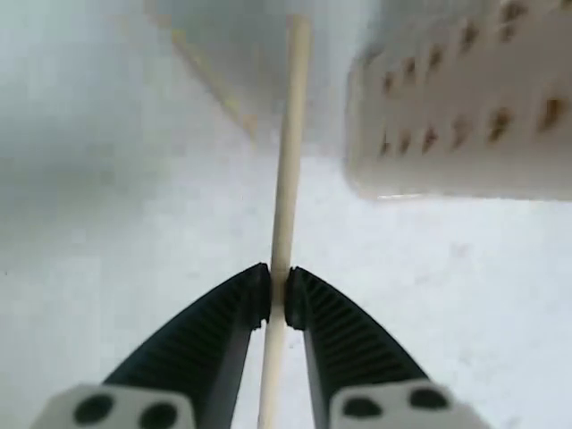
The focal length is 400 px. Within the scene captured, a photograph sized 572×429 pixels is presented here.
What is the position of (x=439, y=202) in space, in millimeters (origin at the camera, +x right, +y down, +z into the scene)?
(81, -7, 227)

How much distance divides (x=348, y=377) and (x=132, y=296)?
0.425 ft

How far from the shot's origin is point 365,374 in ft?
0.282

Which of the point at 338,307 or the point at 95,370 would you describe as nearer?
the point at 338,307

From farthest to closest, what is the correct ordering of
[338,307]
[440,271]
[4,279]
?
[440,271] → [4,279] → [338,307]

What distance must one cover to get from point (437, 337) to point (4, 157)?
23.2 centimetres

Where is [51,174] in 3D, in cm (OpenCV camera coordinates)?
(-10.3, -1.7, 17.0)

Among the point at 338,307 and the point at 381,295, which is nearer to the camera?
the point at 338,307

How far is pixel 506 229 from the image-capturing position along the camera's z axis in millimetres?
243

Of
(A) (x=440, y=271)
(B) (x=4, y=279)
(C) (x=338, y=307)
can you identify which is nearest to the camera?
(C) (x=338, y=307)

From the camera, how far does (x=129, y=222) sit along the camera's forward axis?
0.180 m

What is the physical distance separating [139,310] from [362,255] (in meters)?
0.113

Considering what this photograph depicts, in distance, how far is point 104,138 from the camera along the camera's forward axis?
6.87 inches

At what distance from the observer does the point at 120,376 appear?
82 millimetres

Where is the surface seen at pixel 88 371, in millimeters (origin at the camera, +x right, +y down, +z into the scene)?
(-92, 70, 180)

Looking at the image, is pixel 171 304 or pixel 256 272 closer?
pixel 256 272

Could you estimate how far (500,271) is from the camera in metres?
0.244

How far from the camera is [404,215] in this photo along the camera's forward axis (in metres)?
0.221

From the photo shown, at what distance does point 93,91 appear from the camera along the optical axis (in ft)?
0.561

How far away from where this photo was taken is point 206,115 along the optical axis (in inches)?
7.29

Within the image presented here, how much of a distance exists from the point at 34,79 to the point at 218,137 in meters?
0.077

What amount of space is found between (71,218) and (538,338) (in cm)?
27.8

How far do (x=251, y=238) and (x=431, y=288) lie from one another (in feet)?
0.356
